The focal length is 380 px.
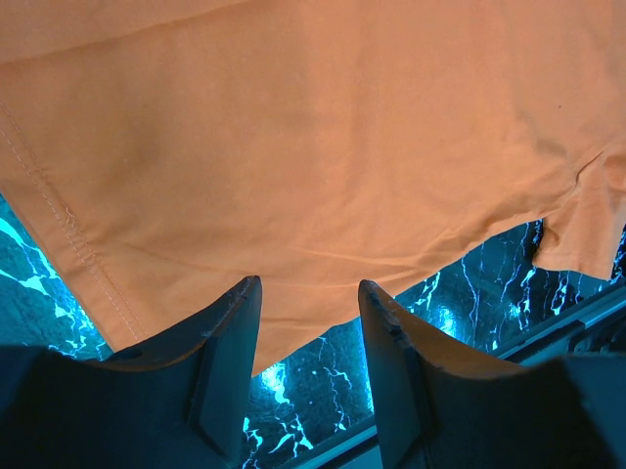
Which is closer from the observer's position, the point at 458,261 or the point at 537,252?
the point at 458,261

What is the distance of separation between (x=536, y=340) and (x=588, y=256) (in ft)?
0.383

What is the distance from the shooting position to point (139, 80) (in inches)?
7.22

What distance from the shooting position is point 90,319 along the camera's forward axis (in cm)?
20.9

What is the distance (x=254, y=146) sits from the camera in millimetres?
220

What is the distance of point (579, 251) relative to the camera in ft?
1.296

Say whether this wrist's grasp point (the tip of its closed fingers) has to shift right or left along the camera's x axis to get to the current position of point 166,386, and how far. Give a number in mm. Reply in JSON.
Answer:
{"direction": "left", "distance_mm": 20}

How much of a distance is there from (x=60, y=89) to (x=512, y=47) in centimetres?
29.4

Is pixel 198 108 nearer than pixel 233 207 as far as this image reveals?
Yes

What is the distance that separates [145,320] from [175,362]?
0.580 feet

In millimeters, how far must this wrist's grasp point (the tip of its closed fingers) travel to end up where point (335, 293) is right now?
135

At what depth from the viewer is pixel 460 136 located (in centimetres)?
28.7

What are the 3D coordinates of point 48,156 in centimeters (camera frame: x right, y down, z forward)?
(-12.5, -3.8, 17.7)

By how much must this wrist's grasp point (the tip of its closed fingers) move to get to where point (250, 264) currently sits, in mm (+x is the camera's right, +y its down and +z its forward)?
(-39, -3, 95)

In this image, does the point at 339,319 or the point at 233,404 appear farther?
the point at 339,319

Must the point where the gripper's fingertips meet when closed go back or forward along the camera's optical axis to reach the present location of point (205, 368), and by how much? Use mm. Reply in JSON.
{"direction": "back", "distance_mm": 73}

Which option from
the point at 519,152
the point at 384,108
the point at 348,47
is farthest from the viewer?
the point at 519,152

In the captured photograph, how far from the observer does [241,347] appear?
0.112 meters

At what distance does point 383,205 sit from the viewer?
0.276m

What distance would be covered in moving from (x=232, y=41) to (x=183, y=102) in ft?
0.133

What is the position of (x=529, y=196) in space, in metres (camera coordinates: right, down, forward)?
(0.193, -0.037, 0.340)

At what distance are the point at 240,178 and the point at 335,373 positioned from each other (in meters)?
0.183

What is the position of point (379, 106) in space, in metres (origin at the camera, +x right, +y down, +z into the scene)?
(0.042, -0.086, 0.248)

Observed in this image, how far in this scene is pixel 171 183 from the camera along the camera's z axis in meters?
0.206

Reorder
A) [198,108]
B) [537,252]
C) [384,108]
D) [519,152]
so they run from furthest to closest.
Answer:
[537,252] → [519,152] → [384,108] → [198,108]

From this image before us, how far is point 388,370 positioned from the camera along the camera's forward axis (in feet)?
0.321

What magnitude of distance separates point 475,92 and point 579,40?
11.7 cm
